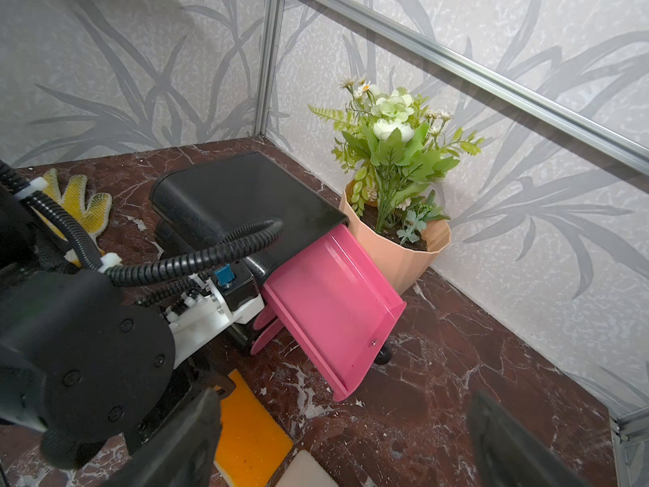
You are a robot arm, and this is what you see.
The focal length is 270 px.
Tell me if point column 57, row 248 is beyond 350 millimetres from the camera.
No.
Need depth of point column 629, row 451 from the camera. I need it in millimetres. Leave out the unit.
516
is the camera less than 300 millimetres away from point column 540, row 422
No.
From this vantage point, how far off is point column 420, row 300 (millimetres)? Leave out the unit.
596
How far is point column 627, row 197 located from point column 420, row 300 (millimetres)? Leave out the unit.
400
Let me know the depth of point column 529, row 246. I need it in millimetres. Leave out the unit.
565
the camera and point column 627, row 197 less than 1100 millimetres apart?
Yes.
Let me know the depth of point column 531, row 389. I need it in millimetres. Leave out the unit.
510
